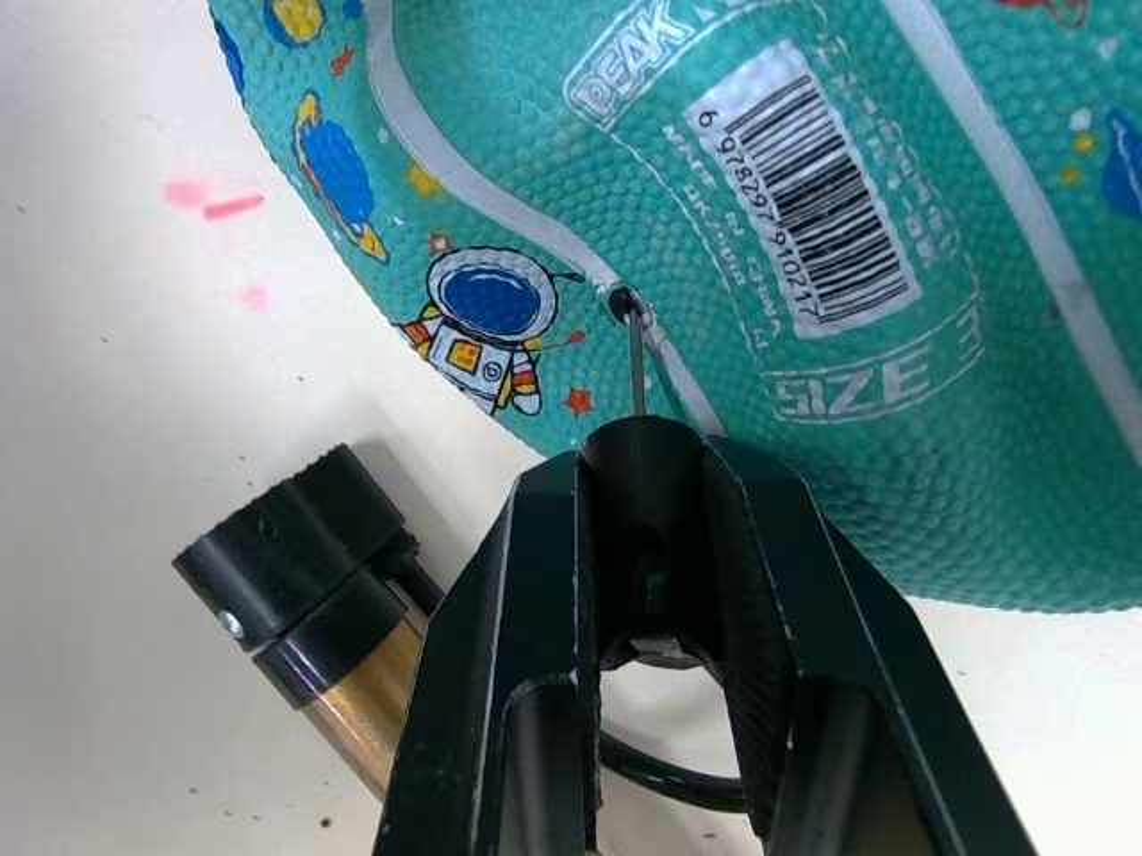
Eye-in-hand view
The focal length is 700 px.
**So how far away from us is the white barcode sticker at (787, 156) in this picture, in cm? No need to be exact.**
Roughly 8 centimeters.

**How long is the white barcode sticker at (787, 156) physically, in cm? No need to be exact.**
Around 3 centimeters long.

